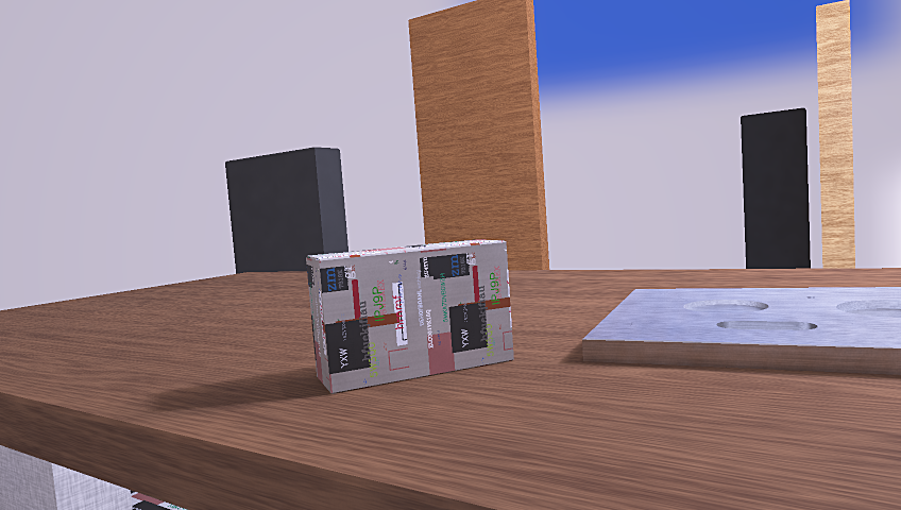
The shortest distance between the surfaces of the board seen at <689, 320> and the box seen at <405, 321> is 3.4 cm.
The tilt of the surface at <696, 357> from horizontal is 90 deg.
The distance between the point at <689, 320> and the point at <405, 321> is 15.0 cm.
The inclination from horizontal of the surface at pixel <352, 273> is 90 deg.
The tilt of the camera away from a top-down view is 86 deg.
